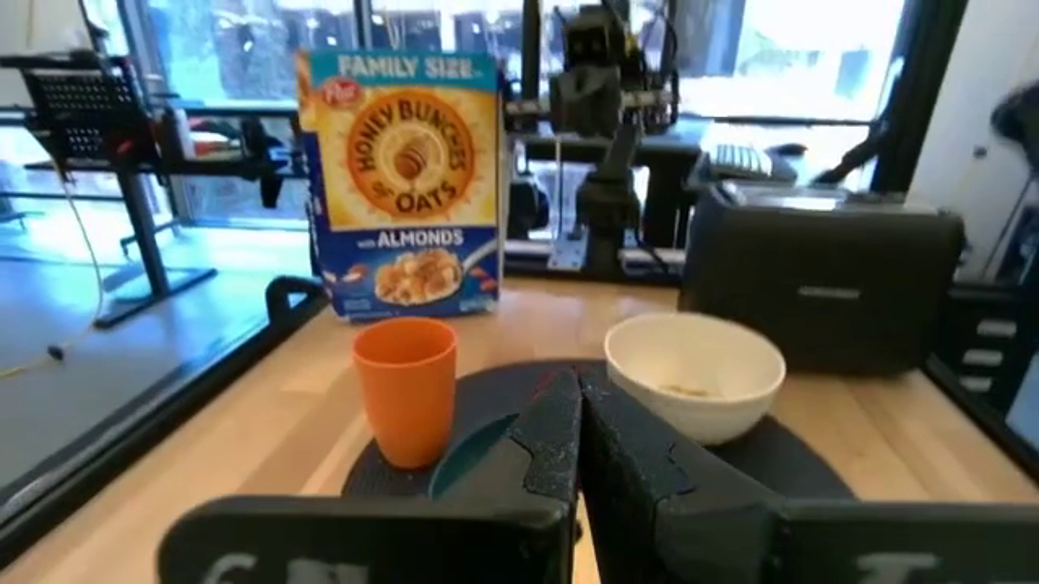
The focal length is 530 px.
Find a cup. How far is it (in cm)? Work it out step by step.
Location: (406, 347)
Edge pixels: (404, 318), (404, 468)
Apparent size = 468 - 318 = 150 px
Physical size ≈ 12.0 cm
Depth = focal length · physical size / apparent size = 530 · 12.0 / 150 = 42.4 cm
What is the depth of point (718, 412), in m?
0.398
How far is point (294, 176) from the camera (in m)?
2.142
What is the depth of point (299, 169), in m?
2.137
